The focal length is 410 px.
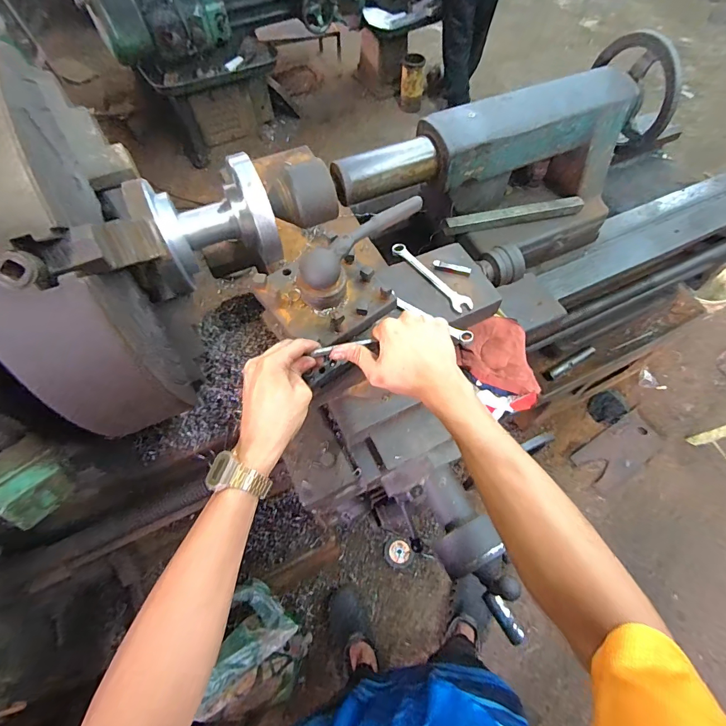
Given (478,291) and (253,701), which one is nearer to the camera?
(478,291)

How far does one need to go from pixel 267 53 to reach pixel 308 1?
0.302 meters

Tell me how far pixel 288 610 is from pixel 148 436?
78.0 centimetres

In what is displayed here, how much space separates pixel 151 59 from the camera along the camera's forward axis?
182.0cm

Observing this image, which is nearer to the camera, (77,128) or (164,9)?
(77,128)

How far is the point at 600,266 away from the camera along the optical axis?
2.976 feet

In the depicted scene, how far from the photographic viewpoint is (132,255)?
0.477 m

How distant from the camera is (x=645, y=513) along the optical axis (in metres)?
1.421

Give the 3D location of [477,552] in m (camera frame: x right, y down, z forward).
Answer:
(0.159, 0.262, 0.565)

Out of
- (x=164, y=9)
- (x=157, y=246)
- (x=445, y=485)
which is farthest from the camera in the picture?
(x=164, y=9)

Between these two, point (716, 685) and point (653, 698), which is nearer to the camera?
point (653, 698)

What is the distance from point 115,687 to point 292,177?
61.1cm

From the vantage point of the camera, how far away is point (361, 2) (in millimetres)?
2067

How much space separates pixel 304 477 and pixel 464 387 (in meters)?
0.344

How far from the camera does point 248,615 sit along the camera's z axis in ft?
3.127

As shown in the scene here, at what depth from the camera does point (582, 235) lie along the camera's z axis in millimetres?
912

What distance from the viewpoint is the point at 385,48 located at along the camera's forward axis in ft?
7.761

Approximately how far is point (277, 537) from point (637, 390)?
150.7 centimetres

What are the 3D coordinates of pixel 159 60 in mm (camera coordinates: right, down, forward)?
(-894, -1337, 1834)

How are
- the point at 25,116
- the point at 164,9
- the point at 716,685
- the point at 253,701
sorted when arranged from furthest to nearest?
the point at 164,9, the point at 716,685, the point at 253,701, the point at 25,116

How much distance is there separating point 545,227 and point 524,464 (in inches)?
26.21

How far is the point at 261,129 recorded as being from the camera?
2.361 meters

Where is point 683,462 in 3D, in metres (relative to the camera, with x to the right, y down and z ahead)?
(1.187, 0.367, 1.474)
